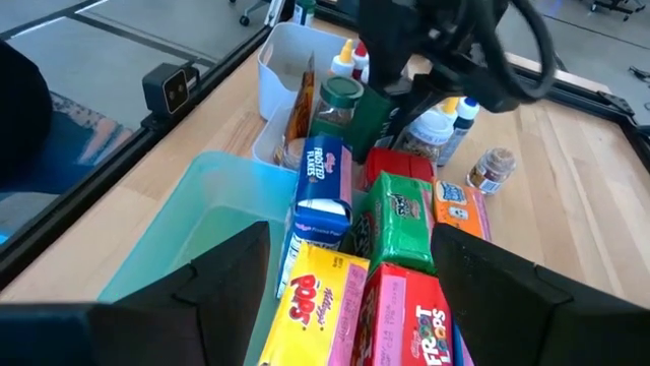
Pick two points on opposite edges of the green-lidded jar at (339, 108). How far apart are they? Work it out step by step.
Real span ≈ 3.9 cm
Edge pixels: (318, 103), (353, 112)
Apparent span = √((353 - 318)² + (112 - 103)²) = 36 px
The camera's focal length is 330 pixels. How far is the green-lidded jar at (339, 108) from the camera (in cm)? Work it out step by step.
Distance from the camera = focal length × real span / apparent span = 330 × 3.9 / 36 = 35.8 cm
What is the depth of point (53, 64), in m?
1.684
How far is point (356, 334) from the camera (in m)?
0.202
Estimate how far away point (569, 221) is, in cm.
44.2
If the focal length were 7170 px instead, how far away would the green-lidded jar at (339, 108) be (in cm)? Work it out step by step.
Distance from the camera = focal length × real span / apparent span = 7170 × 3.9 / 36 = 776.8 cm
